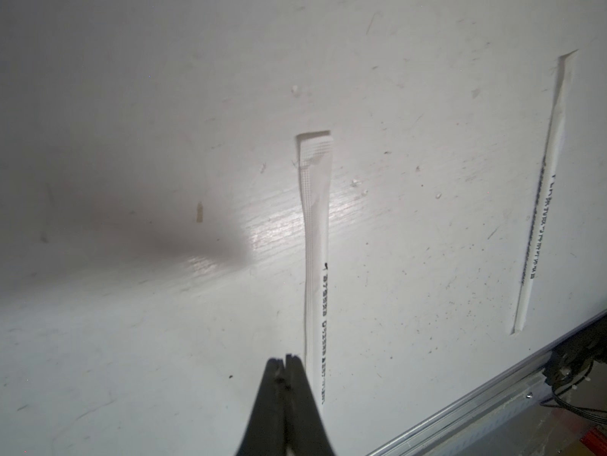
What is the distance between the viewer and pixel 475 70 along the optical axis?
0.397 ft

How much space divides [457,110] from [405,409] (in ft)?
0.81

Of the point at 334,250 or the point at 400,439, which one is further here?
the point at 400,439

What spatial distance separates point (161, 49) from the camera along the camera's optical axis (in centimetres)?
7.3

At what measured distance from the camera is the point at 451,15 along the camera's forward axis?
4.15 inches

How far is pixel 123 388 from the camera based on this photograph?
0.12 m

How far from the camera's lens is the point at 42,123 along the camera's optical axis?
6.9 centimetres

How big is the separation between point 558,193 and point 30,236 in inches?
11.51

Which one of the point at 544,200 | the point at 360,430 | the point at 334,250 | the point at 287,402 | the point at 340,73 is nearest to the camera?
the point at 287,402

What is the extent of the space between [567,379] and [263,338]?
0.43 meters

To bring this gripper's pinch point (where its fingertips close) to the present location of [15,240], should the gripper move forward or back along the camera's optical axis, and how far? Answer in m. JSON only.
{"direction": "back", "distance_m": 0.019}

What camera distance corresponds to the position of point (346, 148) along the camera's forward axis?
111 mm

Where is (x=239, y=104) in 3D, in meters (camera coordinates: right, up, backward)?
(-0.023, 0.041, -0.088)

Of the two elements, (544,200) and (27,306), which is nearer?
(27,306)

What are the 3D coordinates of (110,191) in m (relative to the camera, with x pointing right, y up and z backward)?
(-0.067, 0.012, -0.083)

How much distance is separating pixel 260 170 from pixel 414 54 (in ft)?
0.25

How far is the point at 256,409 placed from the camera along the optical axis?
0.07 meters

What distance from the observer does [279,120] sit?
0.10 metres

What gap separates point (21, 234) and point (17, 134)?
0.101 ft

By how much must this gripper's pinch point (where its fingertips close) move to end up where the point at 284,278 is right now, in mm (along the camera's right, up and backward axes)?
(-2, 25, -32)

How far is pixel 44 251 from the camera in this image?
0.269ft

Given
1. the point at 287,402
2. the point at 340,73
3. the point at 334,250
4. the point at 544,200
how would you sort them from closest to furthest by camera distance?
1. the point at 287,402
2. the point at 340,73
3. the point at 334,250
4. the point at 544,200

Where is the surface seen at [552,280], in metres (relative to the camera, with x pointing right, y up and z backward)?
(0.225, -0.044, -0.252)

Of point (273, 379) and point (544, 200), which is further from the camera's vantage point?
point (544, 200)

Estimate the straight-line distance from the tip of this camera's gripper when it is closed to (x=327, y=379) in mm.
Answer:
100

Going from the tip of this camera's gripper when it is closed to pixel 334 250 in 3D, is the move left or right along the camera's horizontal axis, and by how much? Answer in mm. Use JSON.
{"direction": "right", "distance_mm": 23}

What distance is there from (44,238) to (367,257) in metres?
0.14
